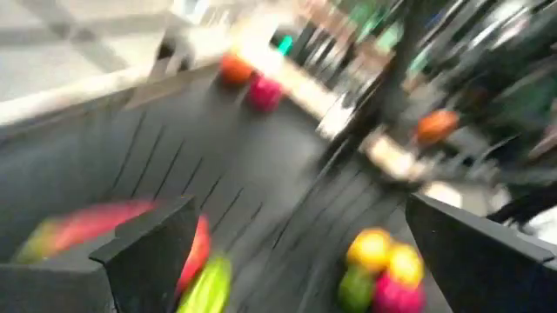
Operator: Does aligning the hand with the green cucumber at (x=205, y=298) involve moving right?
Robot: no
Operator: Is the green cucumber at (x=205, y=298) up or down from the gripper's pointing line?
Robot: Down.
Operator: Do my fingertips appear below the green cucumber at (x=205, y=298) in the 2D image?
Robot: No.
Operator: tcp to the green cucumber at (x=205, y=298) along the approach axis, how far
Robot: About 12.3 cm.
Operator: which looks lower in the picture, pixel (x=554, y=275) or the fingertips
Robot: Pixel (x=554, y=275).
